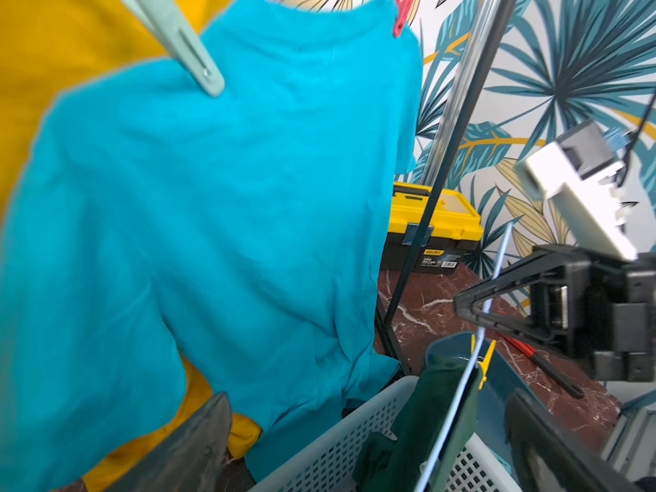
forward distance from fingertips along the tool axis to the white basket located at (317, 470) (centimeters)	11.2
sideways and up-down gripper shift to the white basket (centimeters)	5.8 to the left / 27.4 down
